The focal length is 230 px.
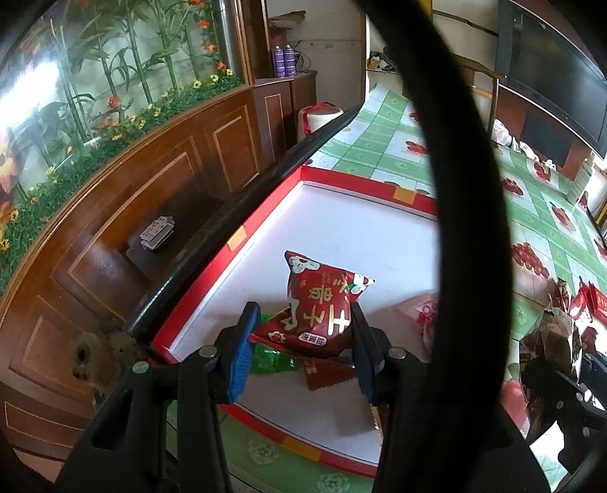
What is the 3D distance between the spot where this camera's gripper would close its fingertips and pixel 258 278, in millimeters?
90

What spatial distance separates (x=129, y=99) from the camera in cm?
54.5

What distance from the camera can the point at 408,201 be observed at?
0.246m

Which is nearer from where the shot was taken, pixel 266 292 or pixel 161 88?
pixel 266 292

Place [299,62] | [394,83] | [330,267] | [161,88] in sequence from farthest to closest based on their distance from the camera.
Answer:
[299,62] → [394,83] → [161,88] → [330,267]

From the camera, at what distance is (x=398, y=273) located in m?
0.203

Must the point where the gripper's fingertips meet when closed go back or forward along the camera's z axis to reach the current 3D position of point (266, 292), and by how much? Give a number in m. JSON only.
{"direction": "forward", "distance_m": 0.070}

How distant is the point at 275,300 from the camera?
0.644 feet

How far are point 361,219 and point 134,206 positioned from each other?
810 mm

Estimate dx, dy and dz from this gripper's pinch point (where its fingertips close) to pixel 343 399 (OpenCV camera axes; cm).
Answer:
(3.0, 7.1, 0.9)

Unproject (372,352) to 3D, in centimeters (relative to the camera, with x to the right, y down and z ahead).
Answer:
(2.6, 3.7, 7.8)

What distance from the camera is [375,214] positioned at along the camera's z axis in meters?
0.253

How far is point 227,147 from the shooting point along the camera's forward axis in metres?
1.065

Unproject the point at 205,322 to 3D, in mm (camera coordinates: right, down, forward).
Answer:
(-84, 63, 185)

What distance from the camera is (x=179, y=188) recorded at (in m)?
0.863

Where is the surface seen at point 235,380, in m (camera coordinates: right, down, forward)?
(-0.023, 0.045, 0.070)

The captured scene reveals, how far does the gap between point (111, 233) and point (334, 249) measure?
0.799 m

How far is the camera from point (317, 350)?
0.303ft

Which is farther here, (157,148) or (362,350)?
(157,148)

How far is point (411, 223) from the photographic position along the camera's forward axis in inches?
9.48

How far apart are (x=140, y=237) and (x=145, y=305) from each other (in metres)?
0.603

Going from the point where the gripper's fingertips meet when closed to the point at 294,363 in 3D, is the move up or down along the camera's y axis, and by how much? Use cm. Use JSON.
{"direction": "down", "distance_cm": 4.7}

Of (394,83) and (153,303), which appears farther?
(394,83)

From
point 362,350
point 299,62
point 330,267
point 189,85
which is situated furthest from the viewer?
point 299,62

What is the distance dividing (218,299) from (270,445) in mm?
133

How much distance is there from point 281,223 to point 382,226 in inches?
4.34

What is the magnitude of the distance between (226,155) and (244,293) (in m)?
1.076
